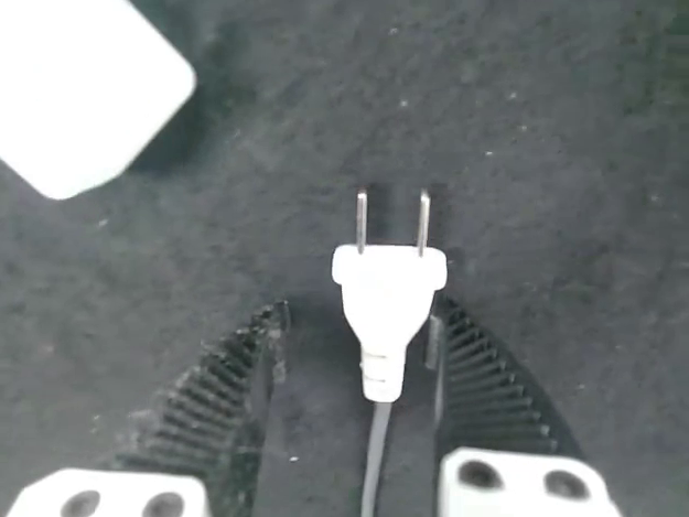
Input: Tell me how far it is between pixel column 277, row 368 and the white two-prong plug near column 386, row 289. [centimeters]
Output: The distance is about 3.2cm.
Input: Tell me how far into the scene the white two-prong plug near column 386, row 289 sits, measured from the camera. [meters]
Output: Roughly 0.110m from the viewpoint.
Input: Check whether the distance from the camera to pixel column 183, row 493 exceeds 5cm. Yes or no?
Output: yes
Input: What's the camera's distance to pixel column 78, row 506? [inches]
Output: I'd say 2.9in.
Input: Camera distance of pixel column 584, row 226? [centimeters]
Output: 11.5cm, roughly.
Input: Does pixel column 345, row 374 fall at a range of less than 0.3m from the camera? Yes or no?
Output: yes
